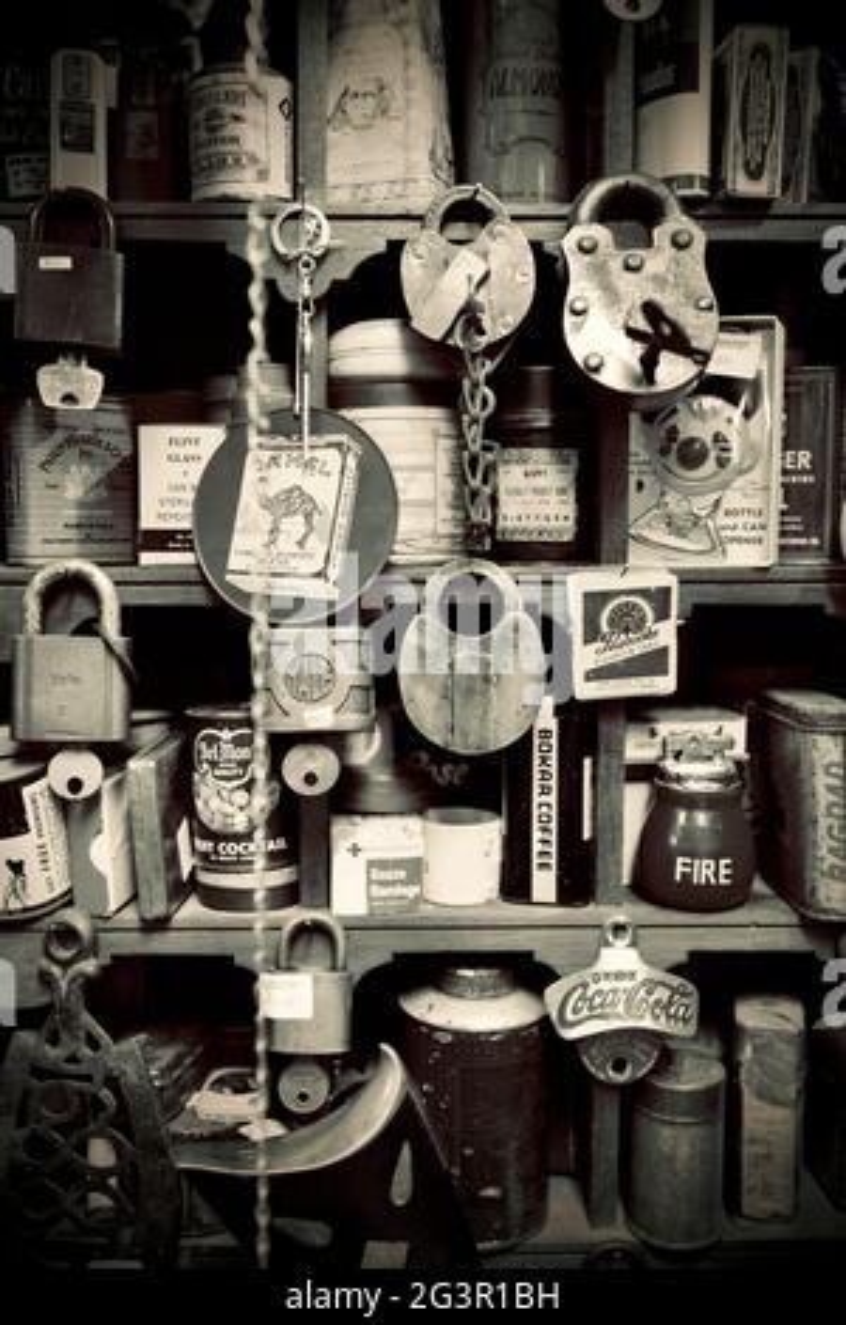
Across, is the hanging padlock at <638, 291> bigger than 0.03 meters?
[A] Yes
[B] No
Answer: A
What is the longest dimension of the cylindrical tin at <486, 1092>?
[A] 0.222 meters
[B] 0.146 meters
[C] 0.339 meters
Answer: B
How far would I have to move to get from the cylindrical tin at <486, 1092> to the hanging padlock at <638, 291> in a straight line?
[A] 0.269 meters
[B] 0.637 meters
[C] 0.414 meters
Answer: C
